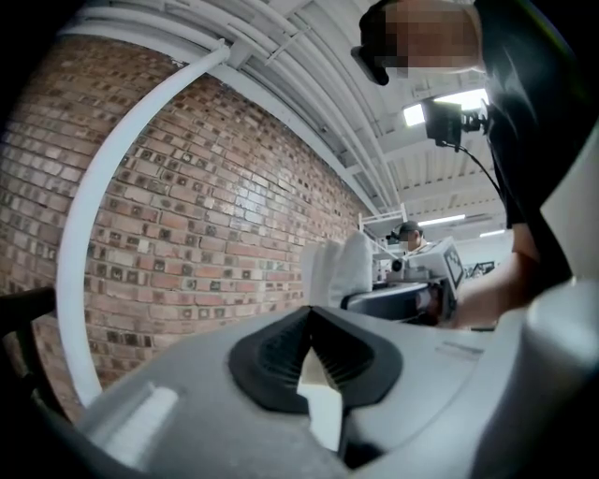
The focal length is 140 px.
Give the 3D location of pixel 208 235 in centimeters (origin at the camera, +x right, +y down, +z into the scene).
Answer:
(-42.5, -1.1, 56.8)

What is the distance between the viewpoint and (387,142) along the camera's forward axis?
4.576ft

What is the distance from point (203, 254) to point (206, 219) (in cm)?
16.2

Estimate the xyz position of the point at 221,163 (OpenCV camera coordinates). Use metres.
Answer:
(-0.431, -0.396, 0.638)

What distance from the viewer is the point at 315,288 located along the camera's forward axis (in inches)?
4.82

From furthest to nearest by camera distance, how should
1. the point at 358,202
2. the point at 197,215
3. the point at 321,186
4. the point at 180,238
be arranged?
the point at 358,202 > the point at 321,186 > the point at 197,215 > the point at 180,238

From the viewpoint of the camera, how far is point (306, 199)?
1.13 metres

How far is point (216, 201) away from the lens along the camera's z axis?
2.008 feet

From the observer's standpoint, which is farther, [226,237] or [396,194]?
[396,194]

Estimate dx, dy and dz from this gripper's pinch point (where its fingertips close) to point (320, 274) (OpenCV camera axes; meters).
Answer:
(0.008, -0.021, 0.011)

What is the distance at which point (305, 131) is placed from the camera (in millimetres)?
1216

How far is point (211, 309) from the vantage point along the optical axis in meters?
0.52

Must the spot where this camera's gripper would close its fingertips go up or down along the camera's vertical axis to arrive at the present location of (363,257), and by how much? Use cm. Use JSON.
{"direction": "up", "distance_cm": 3.5}

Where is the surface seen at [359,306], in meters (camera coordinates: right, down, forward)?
(0.047, 0.056, 0.104)

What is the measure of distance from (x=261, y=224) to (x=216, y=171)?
375mm

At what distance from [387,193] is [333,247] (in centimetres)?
260.8

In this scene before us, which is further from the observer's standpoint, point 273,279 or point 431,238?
point 431,238

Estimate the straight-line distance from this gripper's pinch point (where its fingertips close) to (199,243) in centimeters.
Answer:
62.5

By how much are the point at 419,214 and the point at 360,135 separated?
307.9 cm

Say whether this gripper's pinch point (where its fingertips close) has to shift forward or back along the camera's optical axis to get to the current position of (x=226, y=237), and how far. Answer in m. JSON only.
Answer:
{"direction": "forward", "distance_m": 0.519}

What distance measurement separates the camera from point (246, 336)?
2.40 inches

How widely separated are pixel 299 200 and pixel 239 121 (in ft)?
2.33

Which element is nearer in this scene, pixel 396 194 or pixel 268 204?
pixel 268 204

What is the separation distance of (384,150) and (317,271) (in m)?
1.98

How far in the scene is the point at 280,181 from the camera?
3.093 ft

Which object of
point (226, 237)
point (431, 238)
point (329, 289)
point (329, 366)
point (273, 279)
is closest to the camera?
point (329, 366)

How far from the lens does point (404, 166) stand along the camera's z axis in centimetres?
190.2
